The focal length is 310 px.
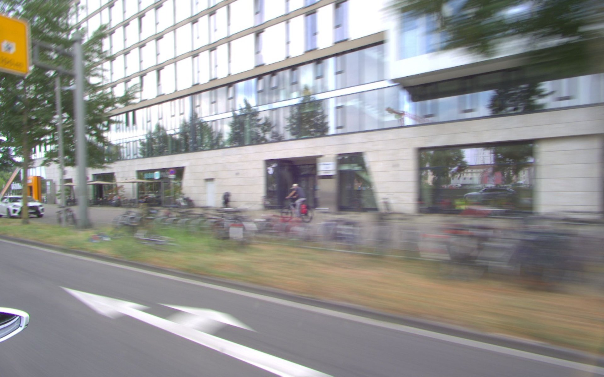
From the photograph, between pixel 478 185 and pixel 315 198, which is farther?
pixel 315 198

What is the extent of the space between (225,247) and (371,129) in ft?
45.3

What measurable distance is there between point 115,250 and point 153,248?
1052 millimetres

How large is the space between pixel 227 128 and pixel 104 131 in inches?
377

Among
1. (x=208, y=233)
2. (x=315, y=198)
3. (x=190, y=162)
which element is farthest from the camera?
(x=190, y=162)

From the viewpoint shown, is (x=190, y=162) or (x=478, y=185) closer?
(x=478, y=185)

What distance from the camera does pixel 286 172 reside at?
26474 mm

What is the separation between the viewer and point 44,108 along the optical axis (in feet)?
51.0

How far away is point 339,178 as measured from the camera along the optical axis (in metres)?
20.3

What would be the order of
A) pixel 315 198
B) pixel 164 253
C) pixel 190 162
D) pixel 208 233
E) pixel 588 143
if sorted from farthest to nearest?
pixel 190 162 → pixel 315 198 → pixel 588 143 → pixel 208 233 → pixel 164 253

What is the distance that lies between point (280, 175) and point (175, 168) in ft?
40.6

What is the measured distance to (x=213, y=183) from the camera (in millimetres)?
26966

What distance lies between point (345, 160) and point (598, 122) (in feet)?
42.2

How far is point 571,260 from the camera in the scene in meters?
4.39

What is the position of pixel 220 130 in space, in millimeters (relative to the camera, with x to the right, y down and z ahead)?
(-8102, -5988, 30366)

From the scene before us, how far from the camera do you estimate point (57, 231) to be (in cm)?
1152

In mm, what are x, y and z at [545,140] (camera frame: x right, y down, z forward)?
(11446, -2426, 14561)

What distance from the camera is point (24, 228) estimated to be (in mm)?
12073

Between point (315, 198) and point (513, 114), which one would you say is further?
point (315, 198)

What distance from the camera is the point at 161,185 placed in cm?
3070

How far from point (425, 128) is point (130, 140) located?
101 ft

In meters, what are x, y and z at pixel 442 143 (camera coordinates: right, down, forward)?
(7.58, -2.63, 16.67)

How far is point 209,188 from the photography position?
89.4ft
